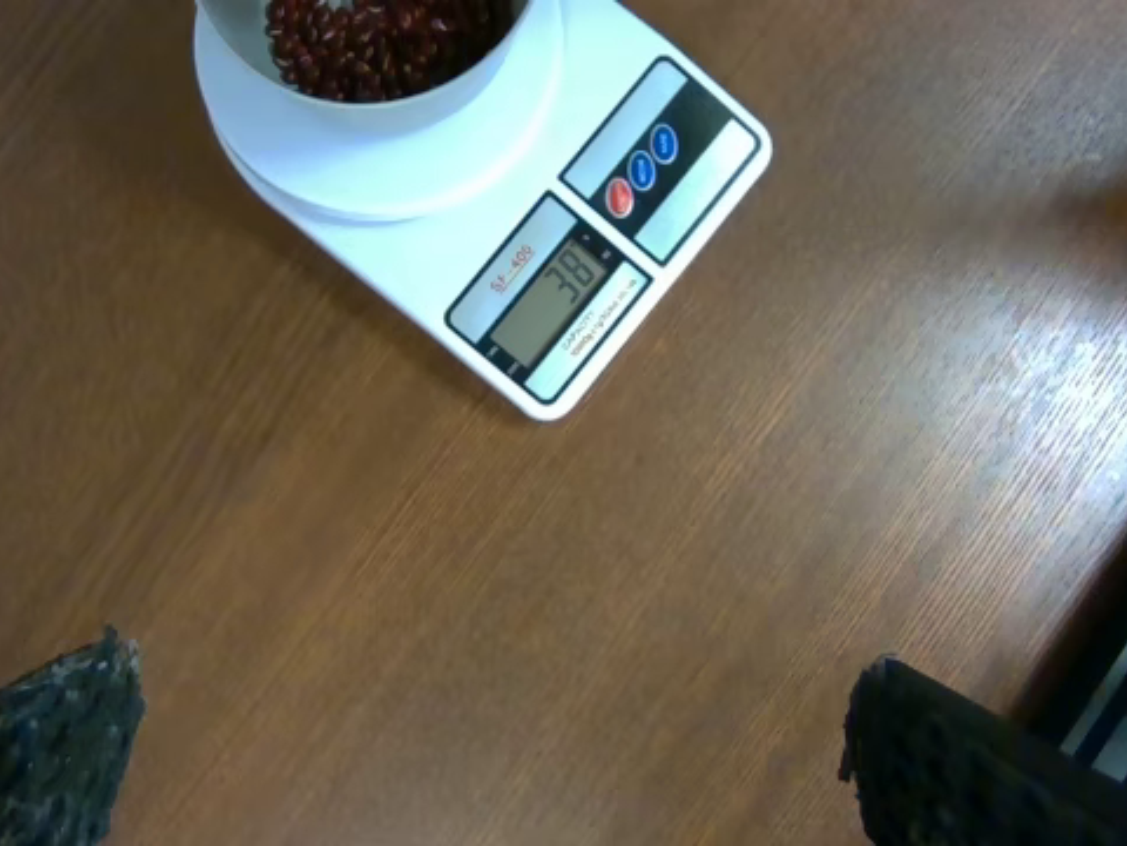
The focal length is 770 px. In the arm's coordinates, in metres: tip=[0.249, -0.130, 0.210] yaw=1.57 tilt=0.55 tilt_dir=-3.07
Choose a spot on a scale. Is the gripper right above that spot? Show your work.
Scale: at (682, 177)
Going straight down, the gripper lands at: (526, 558)
Error right in the image ≈ 0.063 m
Error up in the image ≈ 0.155 m
Image right, in the arm's axes = (cos(yaw), sin(yaw)) = (cos(1.57), sin(1.57)) = (0.001, 1.000)
Image up, in the arm's axes = (-sin(yaw), cos(yaw)) = (-1.000, 0.001)
Move = error right × image right + error up × image up = 0.063 × (0.001, 1.000) + 0.155 × (-1.000, 0.001) = (-0.155, 0.063) m
Goal = tip + move = (0.249, -0.130) + (-0.155, 0.063) = (0.094, -0.067) m
Distance to move = √((-0.155)² + 0.063²) = 0.167 m
Lined up (within 0.02 m)? 0.167 ≥ 0.02, so no
